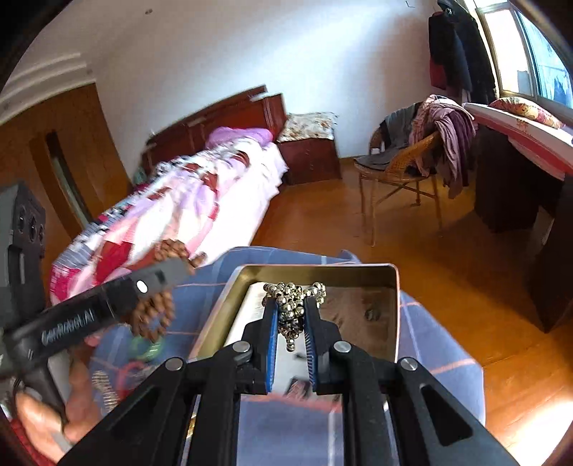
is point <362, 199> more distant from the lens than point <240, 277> yes
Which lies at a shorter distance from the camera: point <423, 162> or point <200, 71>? point <423, 162>
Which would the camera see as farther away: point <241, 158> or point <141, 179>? point <141, 179>
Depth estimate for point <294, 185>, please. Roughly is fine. 2.1 meters
